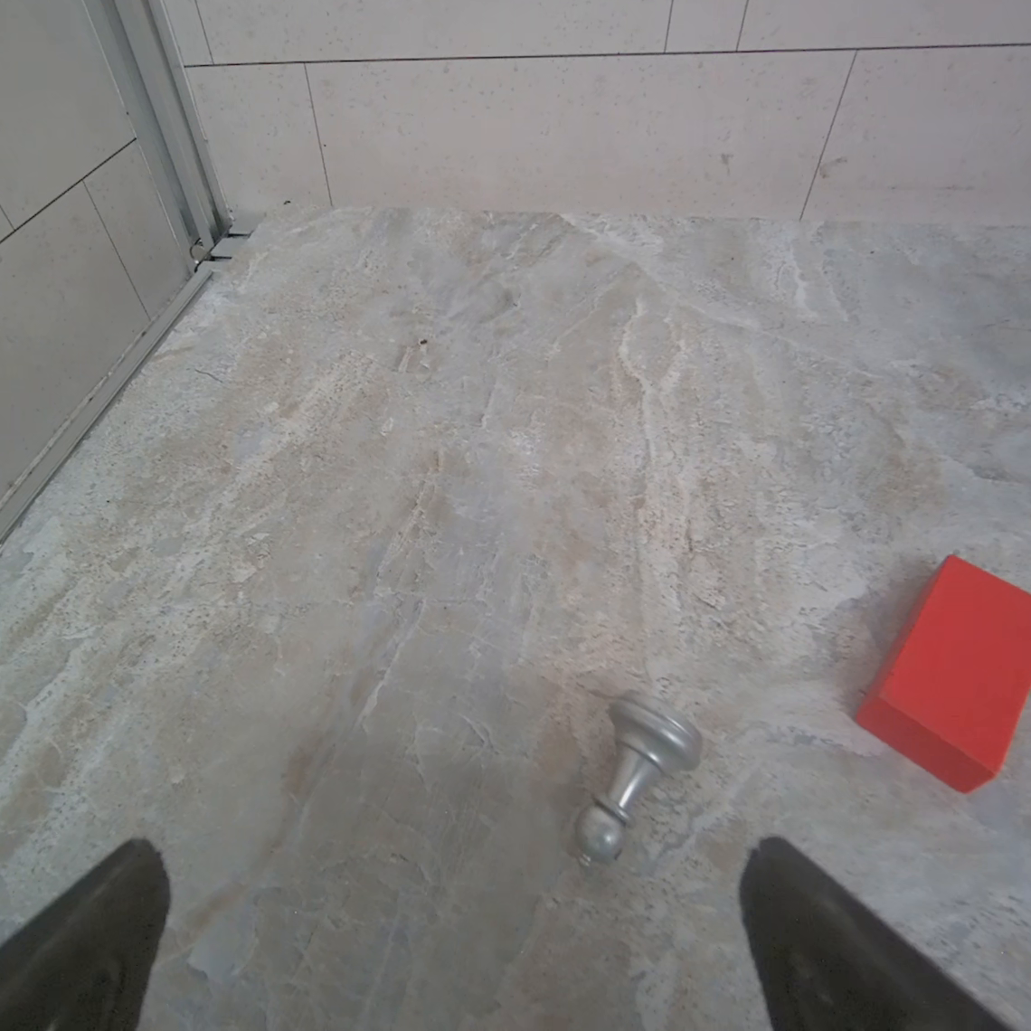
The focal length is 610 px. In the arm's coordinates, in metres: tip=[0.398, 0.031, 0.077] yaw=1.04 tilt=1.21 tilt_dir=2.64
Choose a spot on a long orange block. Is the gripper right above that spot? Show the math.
Long orange block: at (942, 708)
Going straight down, the gripper lands at: (476, 940)
Gap right in the picture ≈ 0.120 m
Gap up in the picture ≈ 0.043 m
Picture right, in the arm's axes = (cos(yaw), sin(yaw)) = (cos(1.04), sin(1.04)) = (0.506, 0.862)
Picture up, in the arm's axes = (-sin(yaw), cos(yaw)) = (-0.862, 0.506)
Move = gap right × picture right + gap up × picture up = 0.120 × (0.506, 0.862) + 0.043 × (-0.862, 0.506) = (0.024, 0.125) m
Target = tip + move = (0.398, 0.031) + (0.024, 0.125) = (0.422, 0.156) m
Length of the move = √(0.024² + 0.125²) = 0.127 m
Lined up (within 0.02 m)? 0.127 ≥ 0.02, so no
